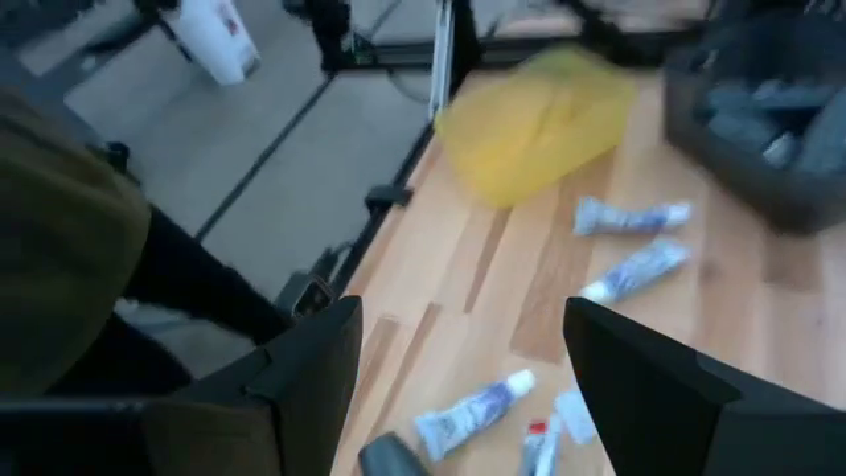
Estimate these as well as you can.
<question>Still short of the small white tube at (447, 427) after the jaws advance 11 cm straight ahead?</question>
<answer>yes</answer>
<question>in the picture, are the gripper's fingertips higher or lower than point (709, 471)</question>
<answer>higher</answer>
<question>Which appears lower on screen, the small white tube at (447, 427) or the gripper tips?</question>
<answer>the small white tube at (447, 427)</answer>
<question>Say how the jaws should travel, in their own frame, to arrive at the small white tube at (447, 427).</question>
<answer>right 0.8 cm, then down 19.7 cm, then forward 16.5 cm</answer>
